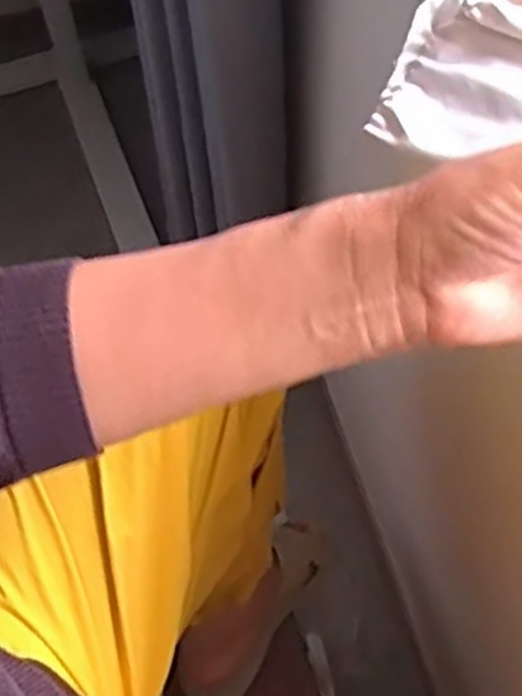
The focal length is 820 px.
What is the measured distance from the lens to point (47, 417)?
327 millimetres

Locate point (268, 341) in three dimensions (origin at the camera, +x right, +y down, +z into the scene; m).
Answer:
(0.002, -0.004, 0.309)

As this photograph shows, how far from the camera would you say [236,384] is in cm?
32.2

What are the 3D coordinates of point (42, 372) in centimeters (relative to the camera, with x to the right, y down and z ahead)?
(-8.3, 0.9, 31.4)

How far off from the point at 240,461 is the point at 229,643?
1.073ft

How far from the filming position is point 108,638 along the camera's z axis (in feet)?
1.759

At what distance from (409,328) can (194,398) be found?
0.087 meters

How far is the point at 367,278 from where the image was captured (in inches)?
11.53

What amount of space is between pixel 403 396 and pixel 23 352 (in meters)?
0.603

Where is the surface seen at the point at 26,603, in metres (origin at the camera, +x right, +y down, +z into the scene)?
(-0.146, 0.155, 0.527)

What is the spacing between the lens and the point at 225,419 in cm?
58.5

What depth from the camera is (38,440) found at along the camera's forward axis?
13.23 inches

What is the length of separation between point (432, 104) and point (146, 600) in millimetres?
357

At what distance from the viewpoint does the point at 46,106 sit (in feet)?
5.411

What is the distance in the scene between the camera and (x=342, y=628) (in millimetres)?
1227

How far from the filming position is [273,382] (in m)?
0.322
